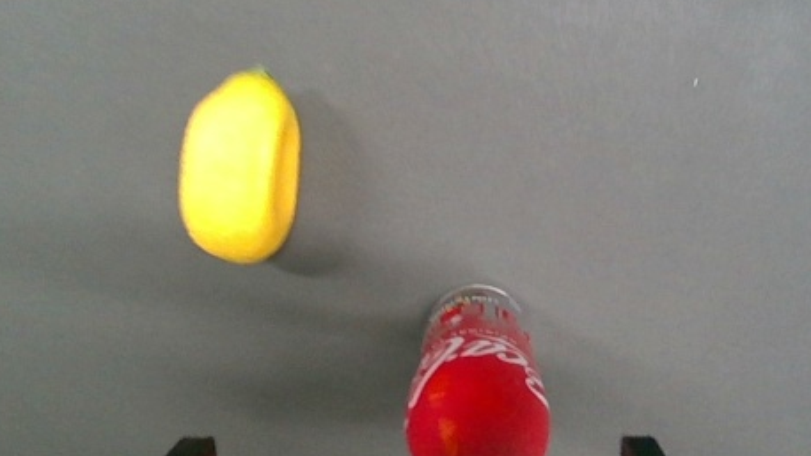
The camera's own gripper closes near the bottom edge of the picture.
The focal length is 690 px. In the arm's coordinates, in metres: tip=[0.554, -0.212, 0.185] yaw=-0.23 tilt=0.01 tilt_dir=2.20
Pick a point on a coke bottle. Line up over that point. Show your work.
Coke bottle: pixel (474, 405)
Where the gripper would land: (438, 280)
Offset right in the picture ~ 0.016 m
Offset up in the picture ~ -0.011 m
Picture right, in the arm's axes = (cos(yaw), sin(yaw)) = (cos(-0.23), sin(-0.23)) = (0.974, -0.228)
Picture up, in the arm's axes = (-sin(yaw), cos(yaw)) = (0.228, 0.974)
Move = offset right * picture right + offset up * picture up = 0.016 * (0.974, -0.228) + (-0.011) * (0.228, 0.974) = (0.013, -0.014) m
Goal = tip + move = (0.554, -0.212) + (0.013, -0.014) = (0.567, -0.226) m
Distance to move = sqrt(0.013**2 + (-0.014)**2) = 0.019 m
Already lined up (within 0.02 m)? 0.019 < 0.02, so yes
